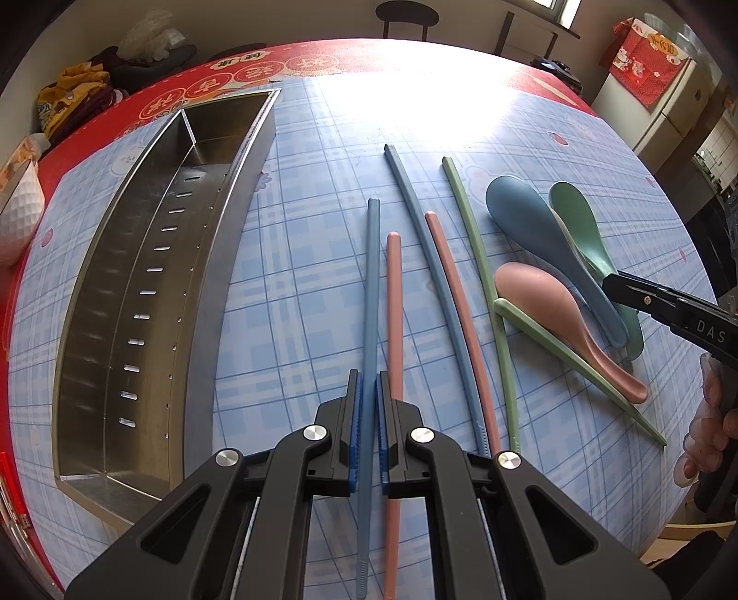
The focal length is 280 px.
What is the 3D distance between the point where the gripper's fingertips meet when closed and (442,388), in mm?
37

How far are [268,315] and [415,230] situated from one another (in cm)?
9.8

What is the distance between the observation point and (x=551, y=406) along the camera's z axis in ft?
0.424

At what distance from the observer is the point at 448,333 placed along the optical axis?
14.2 cm

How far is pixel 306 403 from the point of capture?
12.4 centimetres

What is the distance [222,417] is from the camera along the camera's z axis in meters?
0.117

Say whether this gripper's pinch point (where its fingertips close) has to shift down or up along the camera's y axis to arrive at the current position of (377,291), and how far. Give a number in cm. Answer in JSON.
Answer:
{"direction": "up", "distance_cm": 4.3}

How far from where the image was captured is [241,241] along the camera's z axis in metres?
0.153

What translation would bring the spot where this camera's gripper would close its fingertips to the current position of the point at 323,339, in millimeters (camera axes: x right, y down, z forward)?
(-21, -19, 6)

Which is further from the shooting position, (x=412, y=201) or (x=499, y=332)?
(x=412, y=201)

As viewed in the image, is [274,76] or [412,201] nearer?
[412,201]

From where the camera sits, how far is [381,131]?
0.204m

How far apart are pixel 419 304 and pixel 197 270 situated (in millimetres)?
108

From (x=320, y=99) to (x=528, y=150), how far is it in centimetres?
21.3

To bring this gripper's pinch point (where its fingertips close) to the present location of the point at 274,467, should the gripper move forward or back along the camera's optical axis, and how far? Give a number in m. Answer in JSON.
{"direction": "back", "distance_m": 0.069}

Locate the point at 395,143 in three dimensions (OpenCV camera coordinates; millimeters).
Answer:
(23, -130, 199)

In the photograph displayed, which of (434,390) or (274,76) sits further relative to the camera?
(274,76)

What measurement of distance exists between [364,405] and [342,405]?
3.3 centimetres

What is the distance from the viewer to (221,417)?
11.7cm

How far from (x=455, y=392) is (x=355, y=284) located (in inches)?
2.95

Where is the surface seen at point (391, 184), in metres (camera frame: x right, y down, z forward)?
(0.017, -0.082, 0.179)

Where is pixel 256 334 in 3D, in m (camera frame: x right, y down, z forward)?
(-0.055, 0.014, 0.134)

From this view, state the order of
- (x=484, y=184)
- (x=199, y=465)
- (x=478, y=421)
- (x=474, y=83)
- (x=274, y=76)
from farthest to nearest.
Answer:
(x=474, y=83) > (x=274, y=76) > (x=484, y=184) > (x=478, y=421) > (x=199, y=465)

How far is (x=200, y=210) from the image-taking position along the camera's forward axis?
0.527ft

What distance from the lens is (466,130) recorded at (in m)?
0.219

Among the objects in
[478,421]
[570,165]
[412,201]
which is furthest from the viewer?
[570,165]
